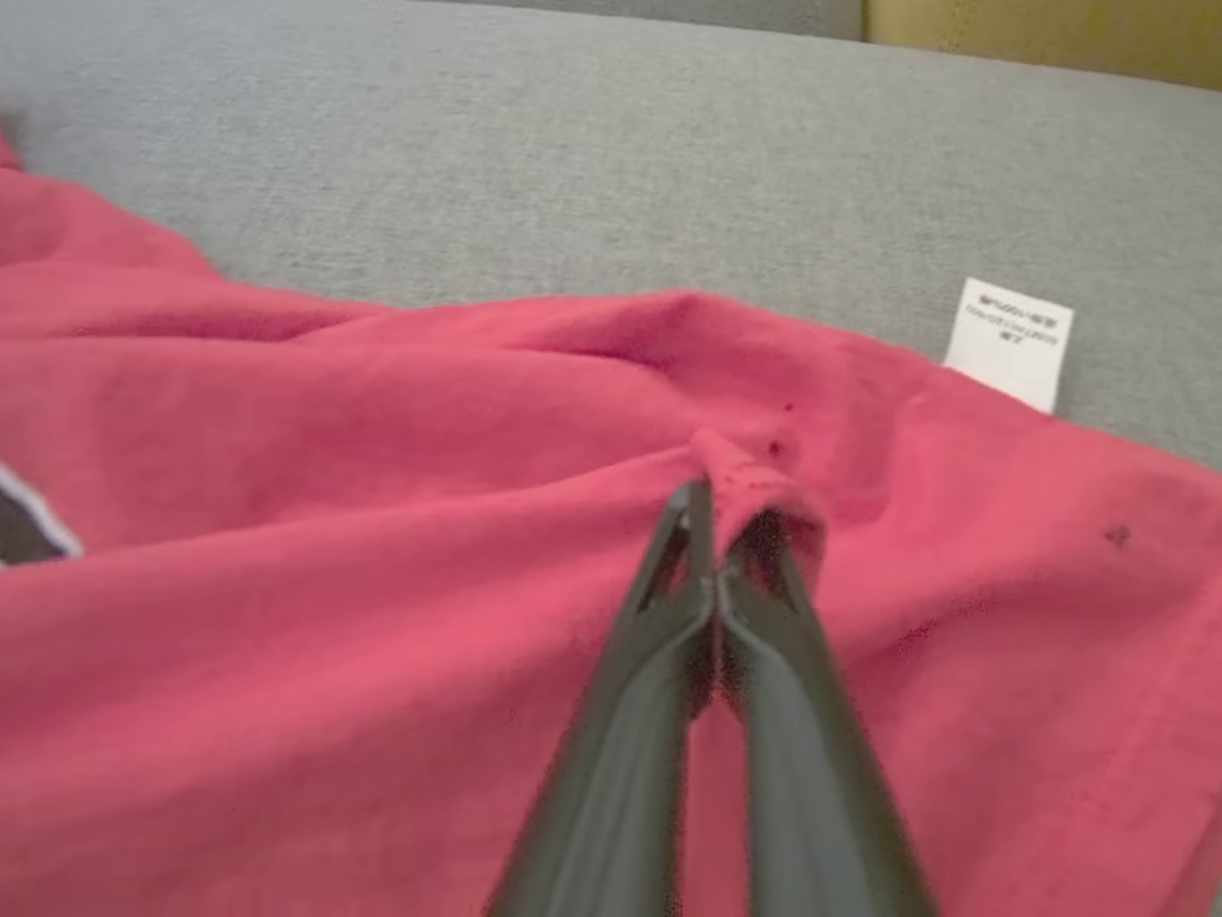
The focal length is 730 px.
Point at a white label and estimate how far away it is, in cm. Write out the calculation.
Pixel: (1009, 325)
Edges: (954, 327), (1062, 361)
Span in the image = sqrt((1062 - 954)^2 + (361 - 327)^2) = 113 px
Actual span: about 2.6 cm
Distance = focal length * actual span / span in the image = 730 * 2.6 / 113 = 16.8 cm
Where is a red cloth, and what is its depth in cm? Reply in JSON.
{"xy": [217, 718], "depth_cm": 9.7}
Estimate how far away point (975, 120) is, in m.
0.247
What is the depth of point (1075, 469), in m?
0.139
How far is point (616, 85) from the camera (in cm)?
23.5
